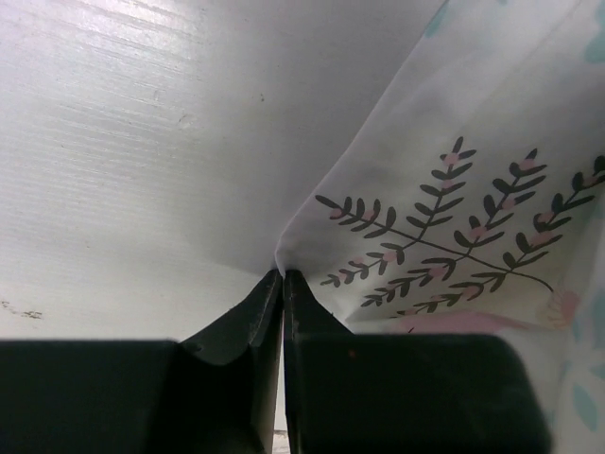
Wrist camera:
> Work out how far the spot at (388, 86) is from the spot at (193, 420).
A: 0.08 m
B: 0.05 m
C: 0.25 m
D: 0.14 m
A
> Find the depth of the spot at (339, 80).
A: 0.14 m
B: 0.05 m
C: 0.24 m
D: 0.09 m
D
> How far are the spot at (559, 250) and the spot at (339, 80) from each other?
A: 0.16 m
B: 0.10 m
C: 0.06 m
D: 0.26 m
B
